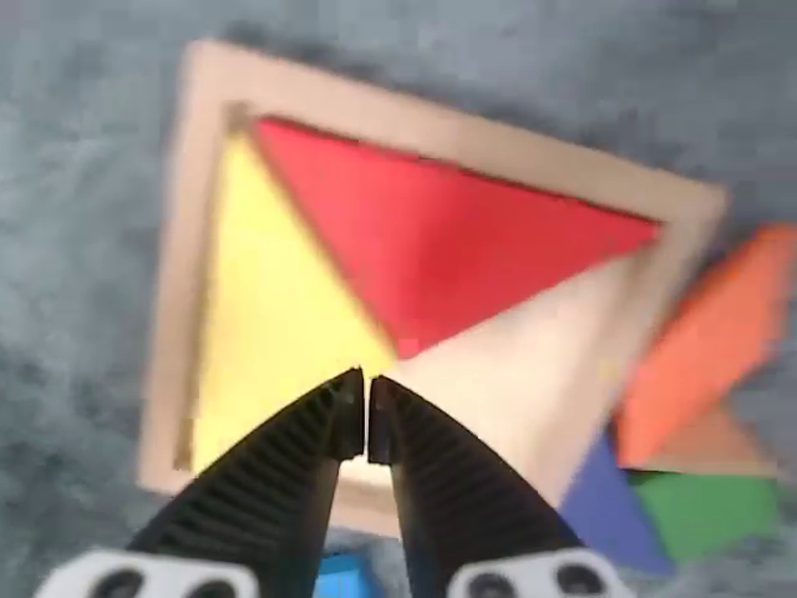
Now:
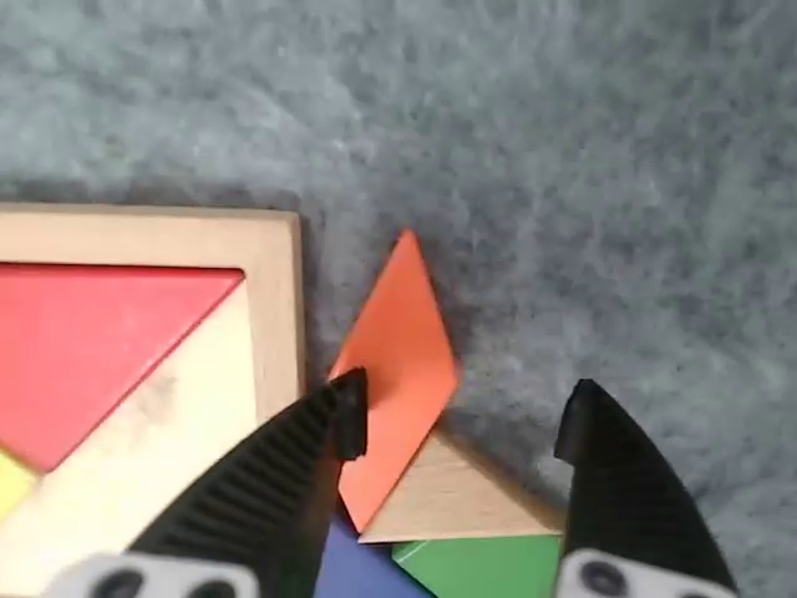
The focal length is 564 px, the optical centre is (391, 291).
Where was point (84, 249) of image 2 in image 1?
[543, 174]
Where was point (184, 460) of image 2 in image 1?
[508, 367]
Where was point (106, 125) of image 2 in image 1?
[593, 74]
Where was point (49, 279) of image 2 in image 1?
[501, 192]
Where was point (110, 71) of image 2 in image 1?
[622, 31]
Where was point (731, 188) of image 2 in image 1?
out of view
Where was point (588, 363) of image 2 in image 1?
out of view
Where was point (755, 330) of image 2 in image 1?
out of view
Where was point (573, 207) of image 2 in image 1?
out of view
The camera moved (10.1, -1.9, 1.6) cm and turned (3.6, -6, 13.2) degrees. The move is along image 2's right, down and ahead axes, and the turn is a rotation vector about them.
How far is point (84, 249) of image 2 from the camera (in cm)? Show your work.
In image 1: (543, 174)
Lens distortion: small
With the camera's turn undone = (543, 174) rotated by (-3.6, 6, -13.2) degrees = (578, 168)
Disparity in x = 578 - 84 = 494 px
Pixels from centre = 578 - 391 = 187 px
Depth = (focal length * move right - pixels from centre * move ahead) / disparity = (564 * 10.1 - 187 * 1.6) / 494 = (5696.4 - 299.2) / 494 = 5397.2 / 494 = 10.9 cm
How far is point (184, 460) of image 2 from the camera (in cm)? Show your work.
In image 1: (508, 367)
Lens distortion: small
With the camera's turn undone = (508, 367) rotated by (-3.6, 6, -13.2) degrees = (591, 369)
Disparity in x = 591 - 184 = 407 px
Pixels from centre = 591 - 391 = 200 px
Depth = (focal length * move right - pixels from centre * move ahead) / disparity = (564 * 10.1 - 200 * 1.6) / 407 = (5696.4 - 320) / 407 = 5376.4 / 407 = 13.2 cm
